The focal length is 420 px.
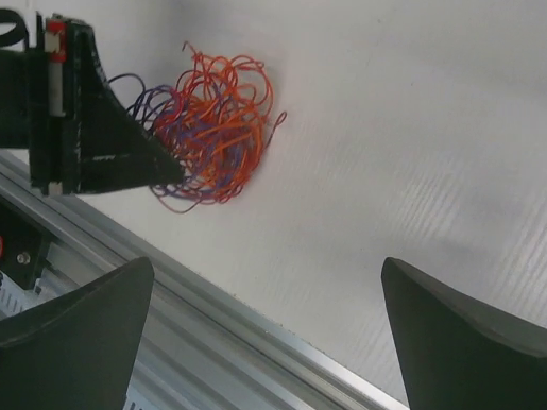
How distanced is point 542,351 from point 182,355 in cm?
32.4

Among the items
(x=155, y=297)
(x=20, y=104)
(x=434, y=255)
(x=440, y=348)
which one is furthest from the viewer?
(x=155, y=297)

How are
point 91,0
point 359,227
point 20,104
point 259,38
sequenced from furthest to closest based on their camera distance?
point 91,0 > point 259,38 > point 359,227 > point 20,104

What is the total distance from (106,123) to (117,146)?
0.050 ft

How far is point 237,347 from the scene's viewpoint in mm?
328

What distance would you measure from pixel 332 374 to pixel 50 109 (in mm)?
249

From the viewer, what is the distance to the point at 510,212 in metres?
0.252

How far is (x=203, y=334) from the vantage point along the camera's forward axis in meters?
0.342

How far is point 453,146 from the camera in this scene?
26.6 centimetres

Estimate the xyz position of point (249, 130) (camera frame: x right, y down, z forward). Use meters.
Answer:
(-0.018, -0.057, 0.316)

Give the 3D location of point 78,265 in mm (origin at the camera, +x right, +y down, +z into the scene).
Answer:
(-195, 60, 409)

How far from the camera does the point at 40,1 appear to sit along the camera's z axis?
17.28 inches

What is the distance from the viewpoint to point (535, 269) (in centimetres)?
24.6

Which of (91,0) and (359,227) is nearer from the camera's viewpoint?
(359,227)

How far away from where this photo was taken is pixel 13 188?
461 millimetres

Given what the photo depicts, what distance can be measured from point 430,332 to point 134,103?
0.324m

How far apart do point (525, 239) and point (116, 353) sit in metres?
0.240

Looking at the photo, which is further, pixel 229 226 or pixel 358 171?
pixel 229 226

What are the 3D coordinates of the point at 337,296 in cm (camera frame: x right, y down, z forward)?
(4.7, 6.6, 29.5)

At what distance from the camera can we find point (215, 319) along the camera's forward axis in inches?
13.30

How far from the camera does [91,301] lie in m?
0.100

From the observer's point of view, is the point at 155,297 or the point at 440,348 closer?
the point at 440,348

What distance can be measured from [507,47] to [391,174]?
4.00 inches
